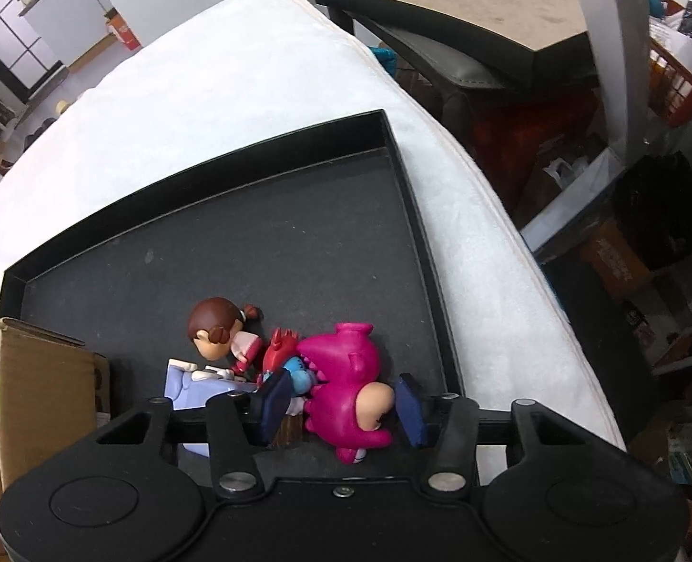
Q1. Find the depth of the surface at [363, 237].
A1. Its depth is about 194 millimetres.

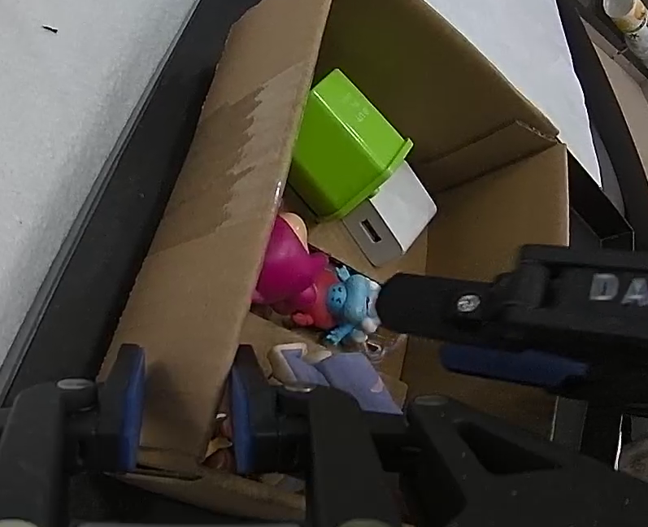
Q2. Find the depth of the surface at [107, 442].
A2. Its depth is about 90 millimetres.

